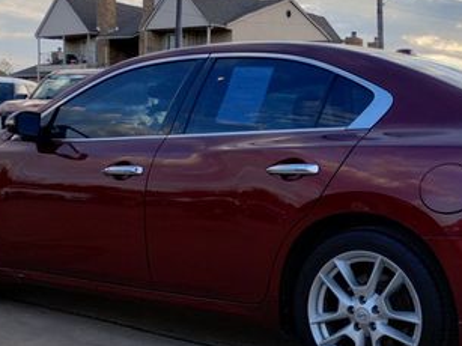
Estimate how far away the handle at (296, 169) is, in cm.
304.3
